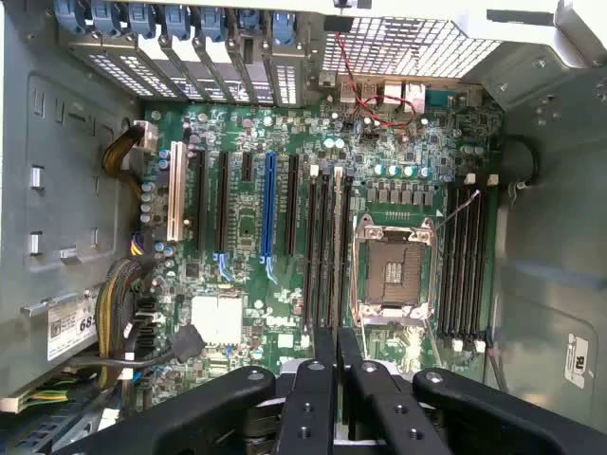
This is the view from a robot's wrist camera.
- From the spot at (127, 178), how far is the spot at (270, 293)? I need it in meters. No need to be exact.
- The vector from the spot at (127, 178) to the spot at (270, 293) has a length of 0.16 meters.
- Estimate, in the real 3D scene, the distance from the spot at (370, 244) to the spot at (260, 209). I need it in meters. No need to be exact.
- Measured in 3D, the distance from the spot at (370, 244) to the spot at (260, 209) is 0.10 meters.
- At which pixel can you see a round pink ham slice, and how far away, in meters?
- I don't see the round pink ham slice anywhere in the frame.
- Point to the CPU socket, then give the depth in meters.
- (394, 270), 0.34 meters
